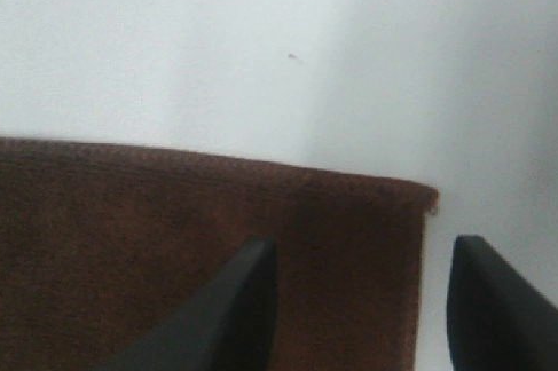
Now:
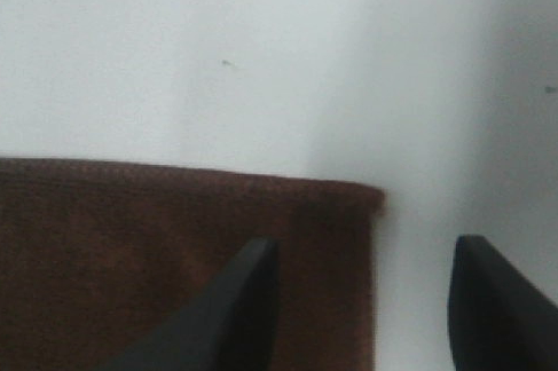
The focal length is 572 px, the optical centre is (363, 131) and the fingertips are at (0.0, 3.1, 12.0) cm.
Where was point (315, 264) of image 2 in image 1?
[366, 261]
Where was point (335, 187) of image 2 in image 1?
[390, 184]
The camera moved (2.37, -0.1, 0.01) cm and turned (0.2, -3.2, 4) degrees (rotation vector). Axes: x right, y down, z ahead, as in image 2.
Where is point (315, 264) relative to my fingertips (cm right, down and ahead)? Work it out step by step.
Same point in image 1: (366, 261)
Lens distortion: small
With the camera's turn undone = (366, 261) rotated by (-0.2, 3.2, -4) degrees = (407, 262)
Parallax in x = 407 - 315 = 92 px
Pixels from centre = 407 - 363 = 44 px
Depth = (focal length × move right - pixels from centre × move ahead) / parallax = (572 × 2.37 - 44 × 0.01) / 92 = (1355.64 - 0.44) / 92 = 1355.2 / 92 = 14.7 cm
Right of the camera = (x - centre x) × depth / focal length = (315 - 363) × 14.7 / 572 = -1.2 cm
Down from the camera = (y - centre y) × depth / focal length = (264 - 131) × 14.7 / 572 = 3.4 cm
From the fingertips = (right, down, depth) - fingertips = (-1.2, 3.4, 14.7) - (0.0, 3.1, 12.0) = (-1.2, 0.3, 2.7) cm
Would closing now pinch that exact spot? no
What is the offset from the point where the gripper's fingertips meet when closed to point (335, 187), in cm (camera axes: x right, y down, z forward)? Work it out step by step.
Same point in image 1: (390, 184)
Lens distortion: small
With the camera's turn undone = (390, 184) rotated by (-0.2, 3.2, -4) degrees = (426, 183)
Parallax in x = 426 - 335 = 91 px
Pixels from centre = 426 - 363 = 63 px
Depth = (focal length × move right - pixels from centre × move ahead) / parallax = (572 × 2.37 - 63 × 0.01) / 91 = (1355.64 - 0.63) / 91 = 1355.01 / 91 = 14.9 cm
Right of the camera = (x - centre x) × depth / focal length = (335 - 363) × 14.9 / 572 = -0.7 cm
Down from the camera = (y - centre y) × depth / focal length = (187 - 131) × 14.9 / 572 = 1.5 cm
From the fingertips = (right, down, depth) - fingertips = (-0.7, 1.5, 14.9) - (0.0, 3.1, 12.0) = (-0.7, -1.6, 2.9) cm
Would closing now pinch that exact spot? no
